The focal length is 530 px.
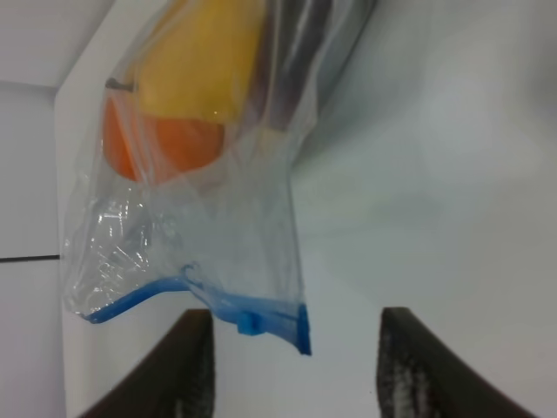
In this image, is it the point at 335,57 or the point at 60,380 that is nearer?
the point at 335,57

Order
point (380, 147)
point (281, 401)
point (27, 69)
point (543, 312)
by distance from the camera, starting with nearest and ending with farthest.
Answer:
point (543, 312)
point (380, 147)
point (281, 401)
point (27, 69)

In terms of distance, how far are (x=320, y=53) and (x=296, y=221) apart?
0.083 metres

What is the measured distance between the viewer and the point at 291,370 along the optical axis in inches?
11.00

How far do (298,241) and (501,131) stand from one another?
126mm

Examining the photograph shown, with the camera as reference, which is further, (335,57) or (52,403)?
(52,403)

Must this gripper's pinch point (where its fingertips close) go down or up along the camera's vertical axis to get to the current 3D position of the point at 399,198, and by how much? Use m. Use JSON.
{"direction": "up", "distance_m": 0.035}

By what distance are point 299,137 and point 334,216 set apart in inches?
1.88

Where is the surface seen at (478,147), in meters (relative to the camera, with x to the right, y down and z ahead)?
(0.067, -0.021, 0.181)

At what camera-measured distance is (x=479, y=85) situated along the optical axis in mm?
181

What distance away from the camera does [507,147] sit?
172mm

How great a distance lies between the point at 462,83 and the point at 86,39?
0.521 metres

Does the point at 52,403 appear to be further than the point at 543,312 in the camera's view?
Yes

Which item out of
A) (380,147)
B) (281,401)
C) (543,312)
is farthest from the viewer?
(281,401)

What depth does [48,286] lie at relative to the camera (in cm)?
69.3

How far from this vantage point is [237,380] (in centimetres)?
8.6

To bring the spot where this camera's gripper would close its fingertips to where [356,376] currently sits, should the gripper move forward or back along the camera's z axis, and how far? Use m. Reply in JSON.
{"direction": "back", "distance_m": 0.031}

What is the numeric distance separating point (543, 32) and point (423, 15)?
4.9 cm

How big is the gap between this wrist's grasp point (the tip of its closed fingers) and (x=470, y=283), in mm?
91

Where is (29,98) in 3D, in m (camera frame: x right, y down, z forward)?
(-0.332, -0.147, 0.707)

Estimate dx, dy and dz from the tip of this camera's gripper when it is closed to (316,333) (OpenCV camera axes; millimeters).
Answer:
(15, 30, 138)

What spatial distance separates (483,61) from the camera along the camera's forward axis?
0.587ft

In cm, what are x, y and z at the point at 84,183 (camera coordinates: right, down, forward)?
(-22.1, -3.0, 60.2)

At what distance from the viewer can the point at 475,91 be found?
182 millimetres

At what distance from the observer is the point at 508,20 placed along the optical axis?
0.171 meters

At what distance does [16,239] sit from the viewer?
0.679 meters

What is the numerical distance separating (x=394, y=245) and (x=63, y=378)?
0.611m
